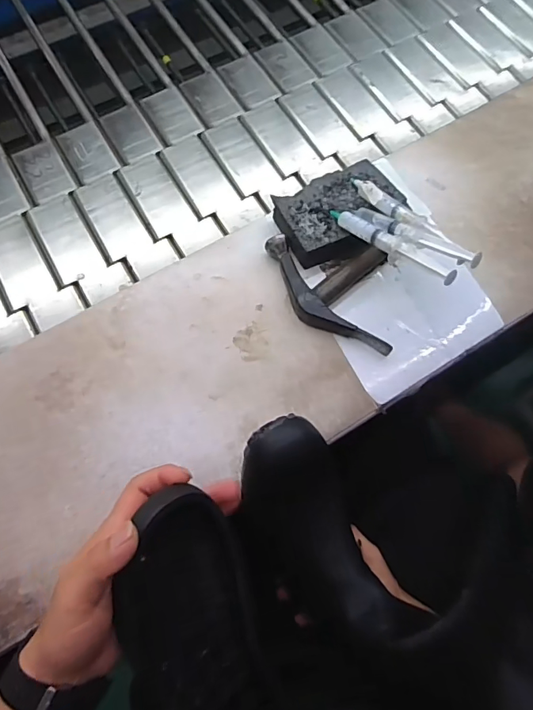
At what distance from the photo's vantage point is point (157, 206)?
1.968 ft

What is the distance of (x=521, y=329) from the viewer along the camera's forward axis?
1.169m

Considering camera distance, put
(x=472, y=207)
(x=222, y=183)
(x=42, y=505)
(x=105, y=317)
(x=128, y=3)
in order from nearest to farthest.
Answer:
(x=42, y=505), (x=105, y=317), (x=472, y=207), (x=222, y=183), (x=128, y=3)

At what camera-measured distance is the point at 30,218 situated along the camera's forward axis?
1.947 feet

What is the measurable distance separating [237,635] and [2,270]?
48.5 cm

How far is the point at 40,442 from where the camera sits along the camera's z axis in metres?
0.439

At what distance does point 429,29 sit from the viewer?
28.66 inches

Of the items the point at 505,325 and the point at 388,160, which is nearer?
the point at 505,325

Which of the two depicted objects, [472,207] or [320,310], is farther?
[472,207]

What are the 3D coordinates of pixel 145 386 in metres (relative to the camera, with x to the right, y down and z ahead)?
(-0.122, 0.032, 0.466)

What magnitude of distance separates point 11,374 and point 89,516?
165 mm

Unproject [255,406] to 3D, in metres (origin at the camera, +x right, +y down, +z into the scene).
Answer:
(-0.011, 0.051, 0.460)

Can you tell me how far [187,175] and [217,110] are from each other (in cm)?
12.5

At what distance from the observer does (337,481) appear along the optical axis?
0.426 meters

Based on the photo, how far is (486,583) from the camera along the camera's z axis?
42.4 centimetres

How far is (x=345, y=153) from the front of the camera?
638 mm

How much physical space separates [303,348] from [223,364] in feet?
0.275

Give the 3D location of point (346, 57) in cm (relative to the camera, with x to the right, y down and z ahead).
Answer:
(12.2, -45.1, 70.0)

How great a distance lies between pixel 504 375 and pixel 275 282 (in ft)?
3.056

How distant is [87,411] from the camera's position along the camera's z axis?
45.3 centimetres

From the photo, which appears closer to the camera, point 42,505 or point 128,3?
point 42,505

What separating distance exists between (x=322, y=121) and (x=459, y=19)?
318 millimetres

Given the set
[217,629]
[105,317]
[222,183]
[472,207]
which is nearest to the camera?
[217,629]
